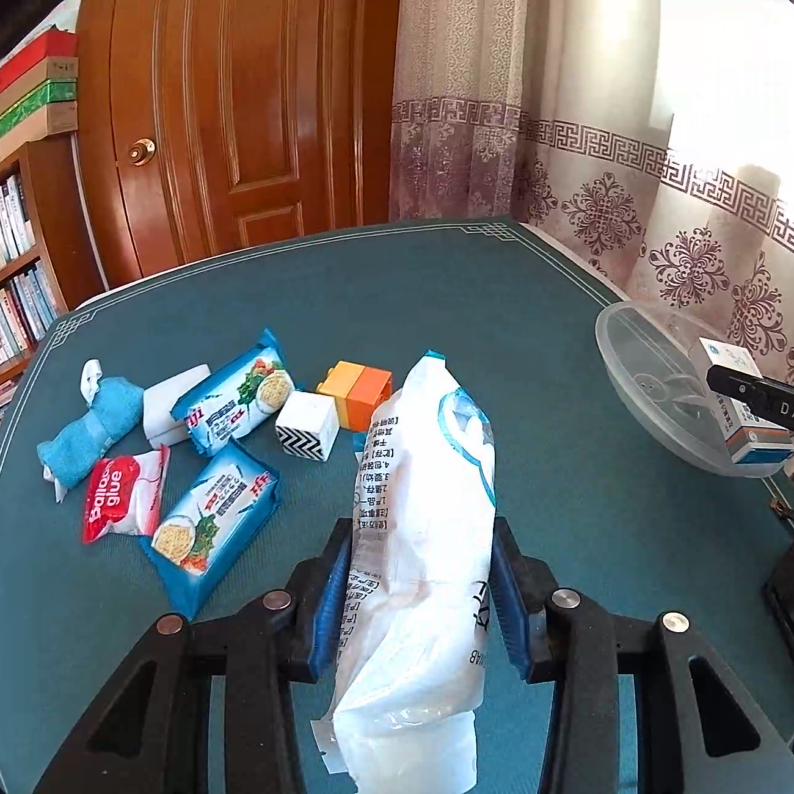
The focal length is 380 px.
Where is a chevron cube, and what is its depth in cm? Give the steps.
Position in the image: (308, 422)
Opposite edges: (300, 457), (313, 393)
Span in pixels = √((313 - 300)² + (457 - 393)²) = 65 px
Actual span ≈ 4.0 cm
Depth = focal length × actual span / span in pixels = 380 × 4.0 / 65 = 23.4 cm
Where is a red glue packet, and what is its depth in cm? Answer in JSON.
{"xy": [124, 489], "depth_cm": 17.6}
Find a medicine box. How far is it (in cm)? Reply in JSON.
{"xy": [735, 417], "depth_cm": 18.6}
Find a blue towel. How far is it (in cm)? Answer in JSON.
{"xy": [115, 411], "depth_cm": 21.0}
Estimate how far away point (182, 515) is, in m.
0.173
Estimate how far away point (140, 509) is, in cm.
16.9
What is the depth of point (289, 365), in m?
0.289
